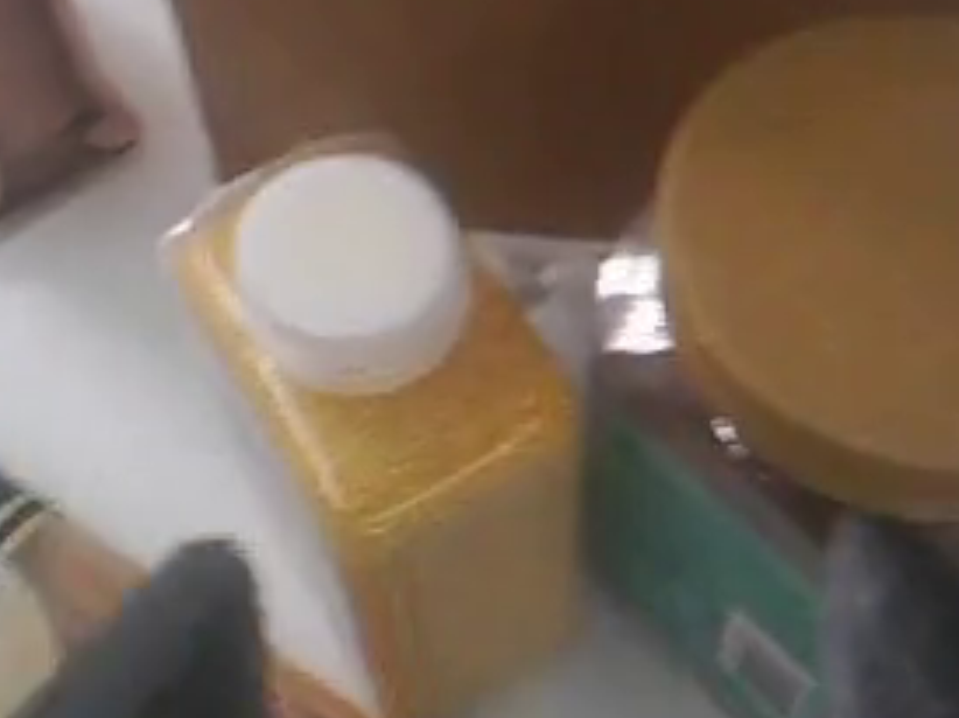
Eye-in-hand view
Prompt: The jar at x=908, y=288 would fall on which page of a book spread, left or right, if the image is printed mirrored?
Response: Left.

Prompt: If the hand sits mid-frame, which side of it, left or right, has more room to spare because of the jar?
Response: Left.

